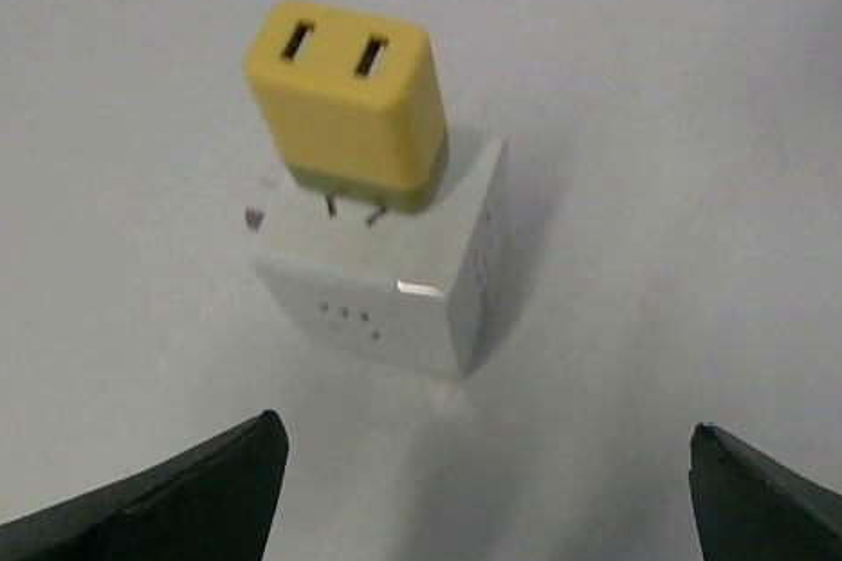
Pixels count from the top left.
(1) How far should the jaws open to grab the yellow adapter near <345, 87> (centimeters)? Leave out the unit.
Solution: 4.8
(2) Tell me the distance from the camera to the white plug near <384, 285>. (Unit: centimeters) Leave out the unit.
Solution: 19.0
